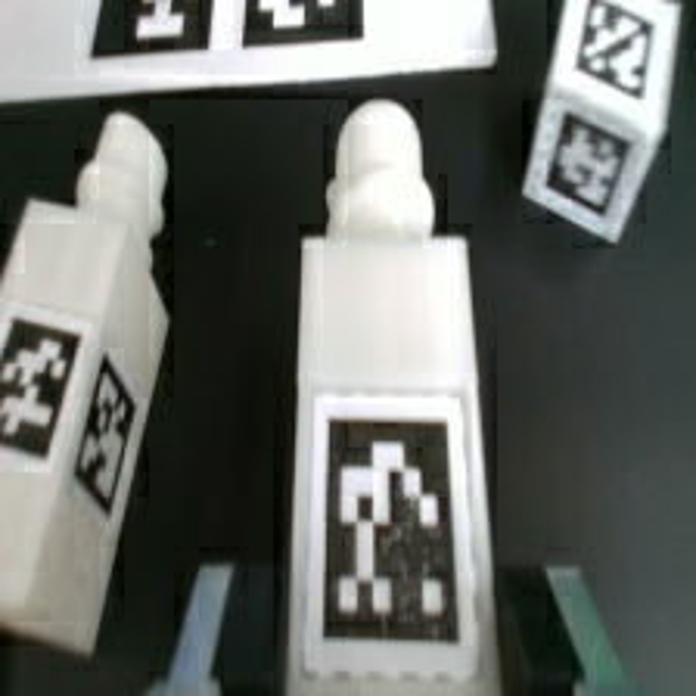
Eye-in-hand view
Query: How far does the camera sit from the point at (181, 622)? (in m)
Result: 0.134
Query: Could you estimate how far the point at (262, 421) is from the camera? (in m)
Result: 0.149
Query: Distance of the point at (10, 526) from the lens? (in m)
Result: 0.112
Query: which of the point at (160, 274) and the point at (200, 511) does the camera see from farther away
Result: point at (160, 274)
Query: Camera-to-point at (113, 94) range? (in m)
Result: 0.188
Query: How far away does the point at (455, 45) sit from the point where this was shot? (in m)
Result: 0.189
